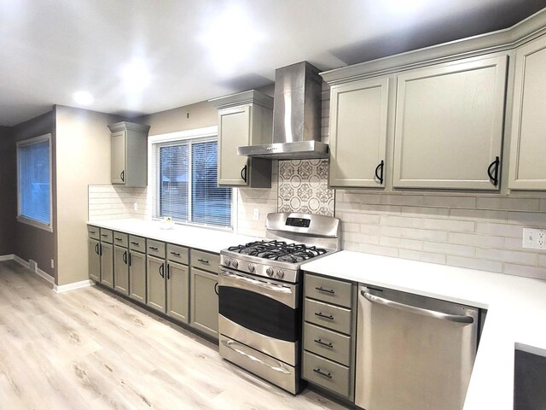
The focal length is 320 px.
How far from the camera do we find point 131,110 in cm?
427

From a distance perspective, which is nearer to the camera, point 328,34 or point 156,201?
point 328,34

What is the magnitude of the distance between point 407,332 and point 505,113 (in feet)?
4.25

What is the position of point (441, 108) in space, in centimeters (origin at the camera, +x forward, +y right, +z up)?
(188, 100, 57)

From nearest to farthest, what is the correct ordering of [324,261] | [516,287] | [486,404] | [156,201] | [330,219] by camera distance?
1. [486,404]
2. [516,287]
3. [324,261]
4. [330,219]
5. [156,201]

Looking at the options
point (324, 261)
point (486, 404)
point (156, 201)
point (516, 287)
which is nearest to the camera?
point (486, 404)

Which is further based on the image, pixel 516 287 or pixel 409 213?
pixel 409 213

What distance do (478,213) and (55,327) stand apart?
385 centimetres

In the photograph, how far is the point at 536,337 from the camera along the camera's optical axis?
1148mm

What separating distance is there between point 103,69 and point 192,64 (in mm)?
824

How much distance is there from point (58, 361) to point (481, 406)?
2.98 meters

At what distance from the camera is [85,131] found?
4.23 metres

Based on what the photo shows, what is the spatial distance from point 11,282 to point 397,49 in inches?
219

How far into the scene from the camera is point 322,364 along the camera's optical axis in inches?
81.4

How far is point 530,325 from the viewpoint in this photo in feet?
4.12

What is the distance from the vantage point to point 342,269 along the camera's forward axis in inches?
80.0

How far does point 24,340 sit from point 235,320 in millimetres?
2051

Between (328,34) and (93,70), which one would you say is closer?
(328,34)

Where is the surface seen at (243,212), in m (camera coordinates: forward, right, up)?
(3.38, -0.32, -0.08)

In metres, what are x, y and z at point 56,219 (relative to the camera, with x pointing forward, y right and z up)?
(4.04, -2.77, -0.18)

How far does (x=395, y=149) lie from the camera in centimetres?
205

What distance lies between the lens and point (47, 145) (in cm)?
453

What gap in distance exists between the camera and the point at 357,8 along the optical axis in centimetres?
173
